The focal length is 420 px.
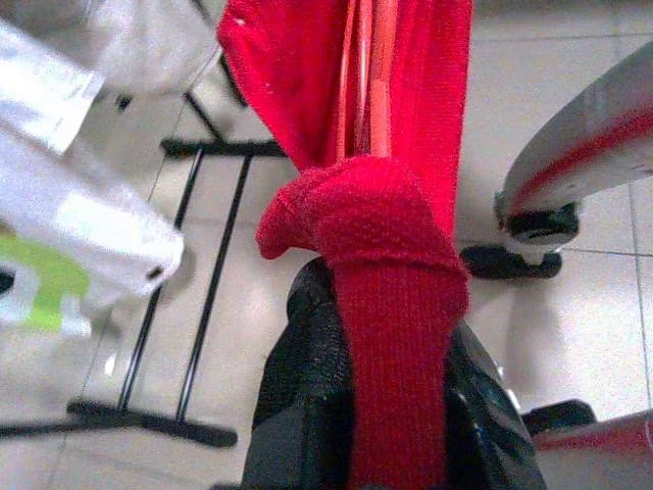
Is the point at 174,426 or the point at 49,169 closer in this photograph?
the point at 49,169

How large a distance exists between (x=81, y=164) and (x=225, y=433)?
52.9 cm

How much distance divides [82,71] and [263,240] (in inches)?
17.93

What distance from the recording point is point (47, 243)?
606 mm

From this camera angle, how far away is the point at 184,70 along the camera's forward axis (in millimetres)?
708

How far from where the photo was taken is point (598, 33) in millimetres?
930

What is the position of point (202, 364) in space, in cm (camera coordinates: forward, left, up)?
(84.7, 26.1, -24.2)

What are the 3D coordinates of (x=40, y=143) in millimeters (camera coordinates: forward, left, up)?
(468, 329, 117)

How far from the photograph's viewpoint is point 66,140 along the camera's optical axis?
0.458 meters

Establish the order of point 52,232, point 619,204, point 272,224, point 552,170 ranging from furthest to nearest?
point 619,204, point 52,232, point 552,170, point 272,224

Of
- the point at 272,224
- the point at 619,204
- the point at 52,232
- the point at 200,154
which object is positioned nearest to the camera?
the point at 272,224

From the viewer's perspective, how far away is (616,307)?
737mm

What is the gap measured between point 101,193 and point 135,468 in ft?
1.819

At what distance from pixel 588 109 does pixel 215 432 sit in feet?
2.531

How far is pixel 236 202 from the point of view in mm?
967

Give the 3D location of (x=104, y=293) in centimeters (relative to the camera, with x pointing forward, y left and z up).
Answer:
(77.1, 42.1, -8.8)

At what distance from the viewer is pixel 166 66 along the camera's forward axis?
26.77 inches

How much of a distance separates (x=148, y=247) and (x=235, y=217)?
0.865ft

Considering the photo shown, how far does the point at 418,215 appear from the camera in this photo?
6.0 cm

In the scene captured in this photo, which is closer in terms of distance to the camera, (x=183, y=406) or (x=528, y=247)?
(x=528, y=247)

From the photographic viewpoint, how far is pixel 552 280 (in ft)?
2.553

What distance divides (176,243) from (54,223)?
225 millimetres
